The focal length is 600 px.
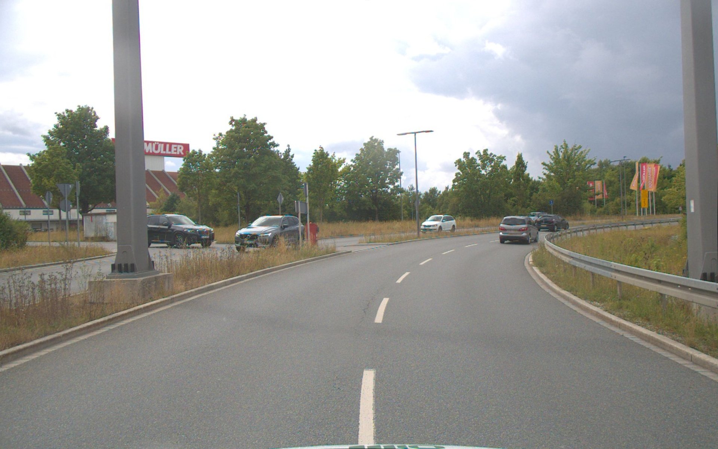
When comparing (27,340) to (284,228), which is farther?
(284,228)

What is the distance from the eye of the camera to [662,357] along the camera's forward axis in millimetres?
7232

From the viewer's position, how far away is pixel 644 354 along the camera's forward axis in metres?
7.42

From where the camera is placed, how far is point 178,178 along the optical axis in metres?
55.4

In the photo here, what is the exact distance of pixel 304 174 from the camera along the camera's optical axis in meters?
70.1

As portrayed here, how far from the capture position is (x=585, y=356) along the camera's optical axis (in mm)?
7255

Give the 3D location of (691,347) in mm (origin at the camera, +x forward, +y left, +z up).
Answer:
(7341, -3968, -1469)

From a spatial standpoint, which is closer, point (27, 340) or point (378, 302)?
point (27, 340)

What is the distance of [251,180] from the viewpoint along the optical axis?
64.8 metres

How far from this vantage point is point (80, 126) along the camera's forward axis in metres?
56.1

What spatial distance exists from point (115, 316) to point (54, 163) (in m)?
48.4

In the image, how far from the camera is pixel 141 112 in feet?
39.7

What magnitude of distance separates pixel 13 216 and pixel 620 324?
27.7m

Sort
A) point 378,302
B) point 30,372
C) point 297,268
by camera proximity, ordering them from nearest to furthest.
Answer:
point 30,372 → point 378,302 → point 297,268

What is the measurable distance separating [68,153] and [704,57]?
56413 millimetres

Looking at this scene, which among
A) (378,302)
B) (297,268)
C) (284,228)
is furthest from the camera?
(284,228)

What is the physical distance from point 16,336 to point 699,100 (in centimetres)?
1107

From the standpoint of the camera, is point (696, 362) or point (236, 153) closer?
point (696, 362)

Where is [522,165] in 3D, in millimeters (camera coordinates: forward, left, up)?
(70030, -18248, 6168)

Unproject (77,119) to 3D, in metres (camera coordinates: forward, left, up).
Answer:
(56.05, 26.67, 9.00)

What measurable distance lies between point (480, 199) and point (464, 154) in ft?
21.3

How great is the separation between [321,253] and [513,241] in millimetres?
18604

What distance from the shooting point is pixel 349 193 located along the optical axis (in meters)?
71.7
